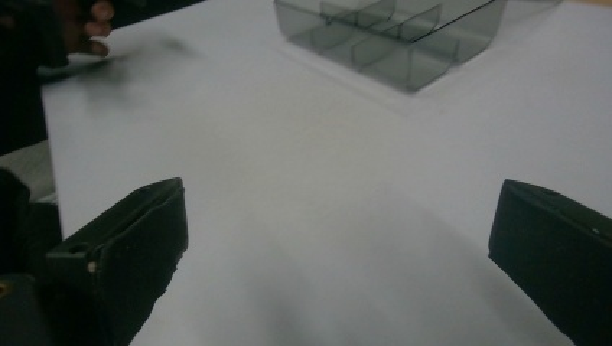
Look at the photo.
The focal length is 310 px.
[request] How far away from the viewer does the spot at pixel (235, 22) sit? Answer in cm.
[reply] It's 43 centimeters away.
[request] How far away from the viewer does the spot at pixel (407, 248) sit? Answer in cm.
[reply] It's 16 centimeters away.
[request] How far away from the viewer does the spot at pixel (325, 215) sit? Answer in cm.
[reply] It's 18 centimeters away.
[request] How far away from the viewer does the spot at pixel (368, 307) sit? Answer in cm.
[reply] It's 14 centimeters away.
[request] How far away from the viewer does the spot at pixel (485, 123) sit? Answer in cm.
[reply] It's 22 centimeters away.
[request] How far away from the viewer does the spot at pixel (220, 193) sit? Answer in cm.
[reply] It's 21 centimeters away.
[request] What's the z-distance of the spot at pixel (160, 278) from the camera? Answer in cm.
[reply] Approximately 7 centimeters.
[request] How long would a straight line from the spot at pixel (220, 193) to the spot at pixel (325, 215) be? Answer in cm.
[reply] About 7 centimeters.
